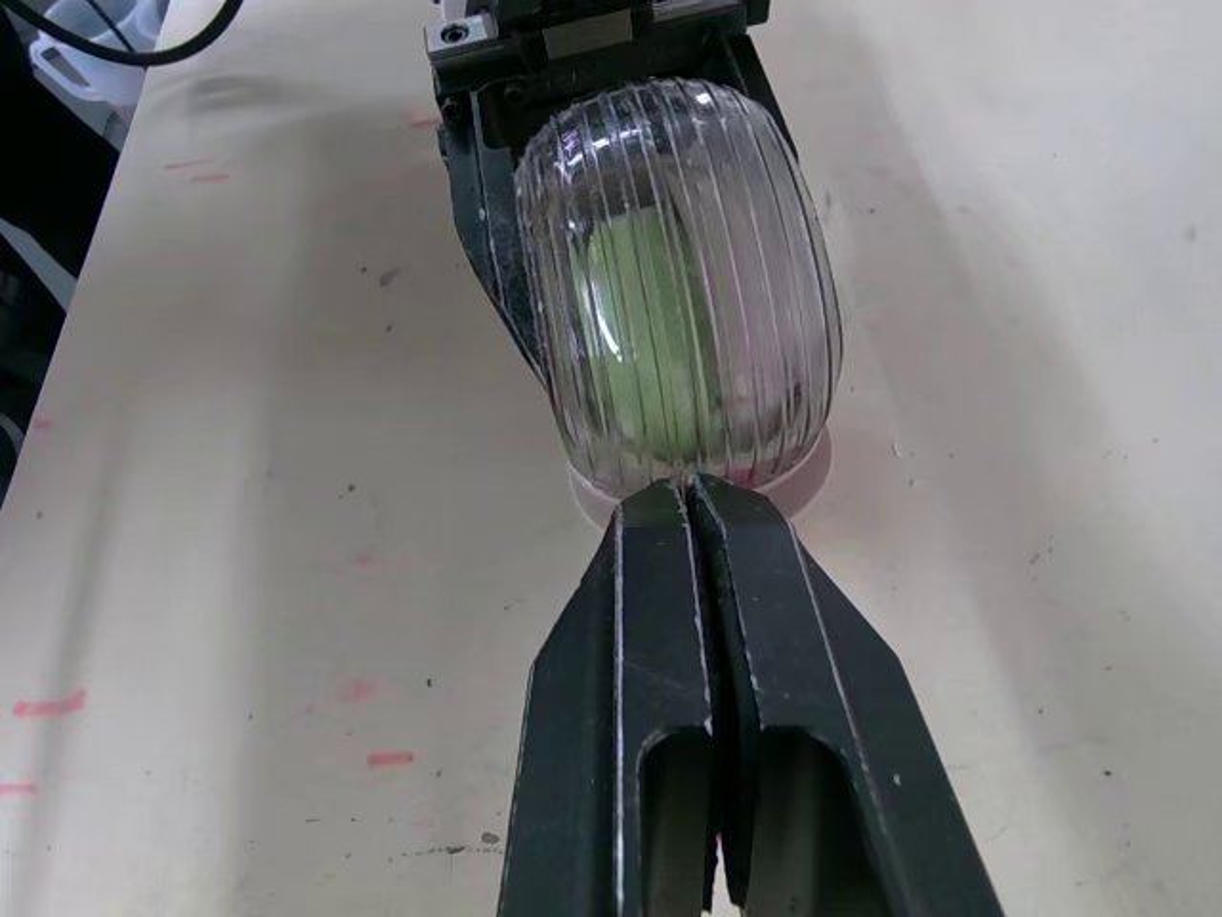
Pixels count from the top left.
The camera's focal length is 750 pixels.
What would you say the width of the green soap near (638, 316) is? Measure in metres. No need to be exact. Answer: About 0.02 metres.
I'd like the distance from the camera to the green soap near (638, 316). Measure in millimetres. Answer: I'd say 111 millimetres.
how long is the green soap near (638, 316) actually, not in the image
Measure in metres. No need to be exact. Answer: 0.04 metres.
